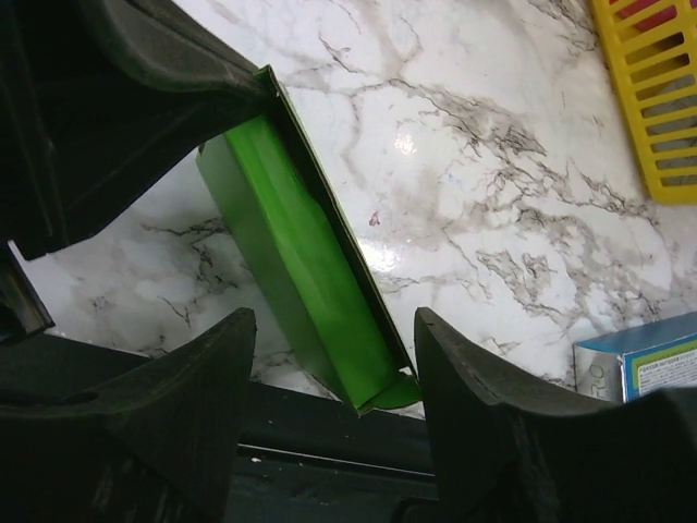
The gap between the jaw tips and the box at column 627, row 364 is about 24.7 cm.
